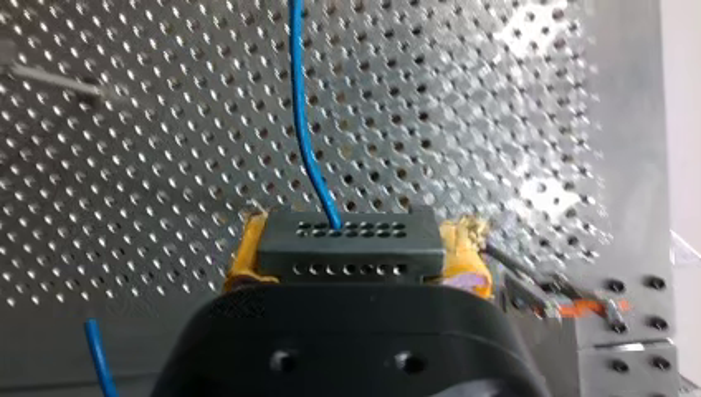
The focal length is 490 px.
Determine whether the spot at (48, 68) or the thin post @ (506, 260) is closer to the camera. From the camera's viewpoint, the closer of the spot at (48, 68) and the thin post @ (506, 260) is the thin post @ (506, 260).
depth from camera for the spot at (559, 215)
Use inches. The distance between the lens and the spot at (559, 215) is 14.4 in.
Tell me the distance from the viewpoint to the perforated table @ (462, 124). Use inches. The camera depth at the perforated table @ (462, 124) is 14.3 in.
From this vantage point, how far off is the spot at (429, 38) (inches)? Along the camera's viewing axis, the spot at (429, 38) is 14.1 in out.
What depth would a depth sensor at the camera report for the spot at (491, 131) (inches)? The depth of the spot at (491, 131) is 14.3 in.
